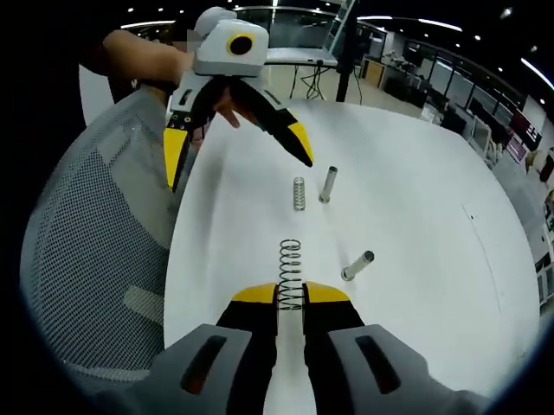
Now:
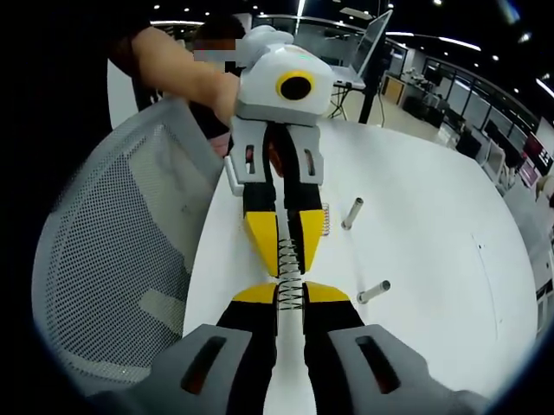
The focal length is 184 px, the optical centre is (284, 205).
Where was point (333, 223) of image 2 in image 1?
[309, 196]
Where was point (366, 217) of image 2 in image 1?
[344, 189]
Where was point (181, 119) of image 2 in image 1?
[153, 110]
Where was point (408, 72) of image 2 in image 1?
[387, 54]
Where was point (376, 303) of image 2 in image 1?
[361, 277]
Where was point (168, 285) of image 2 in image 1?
[148, 279]
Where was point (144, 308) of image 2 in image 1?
[128, 301]
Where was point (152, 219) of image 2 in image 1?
[130, 210]
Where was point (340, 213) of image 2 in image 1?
[317, 186]
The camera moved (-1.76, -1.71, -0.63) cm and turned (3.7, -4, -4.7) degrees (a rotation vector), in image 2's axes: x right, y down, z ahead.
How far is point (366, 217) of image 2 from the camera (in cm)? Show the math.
Same point in image 1: (344, 189)
Lens distortion: too large to triangulate
Depth ≈ 28.2 cm
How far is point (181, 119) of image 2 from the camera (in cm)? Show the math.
Same point in image 1: (153, 110)
Lens distortion: too large to triangulate
Depth ≈ 24.6 cm
